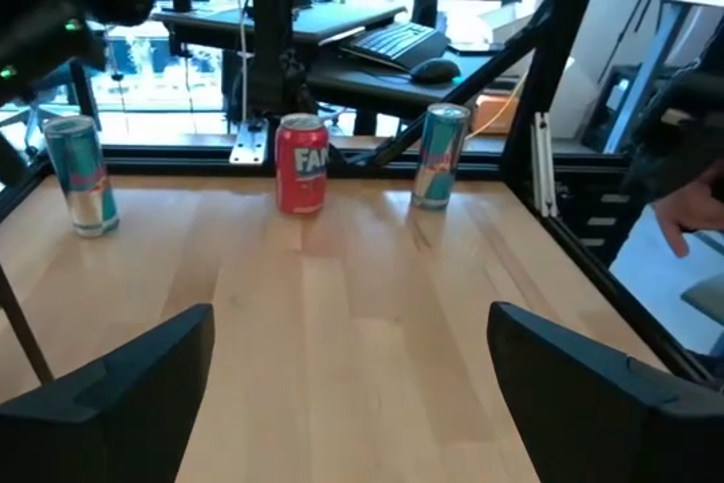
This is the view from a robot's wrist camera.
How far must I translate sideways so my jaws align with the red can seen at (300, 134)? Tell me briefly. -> Best guess: 11 millimeters to the left.
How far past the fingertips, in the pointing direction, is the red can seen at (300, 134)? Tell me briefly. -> Approximately 431 millimeters.
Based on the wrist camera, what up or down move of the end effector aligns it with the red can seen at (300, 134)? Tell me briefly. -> 4 millimeters up in the wrist view.
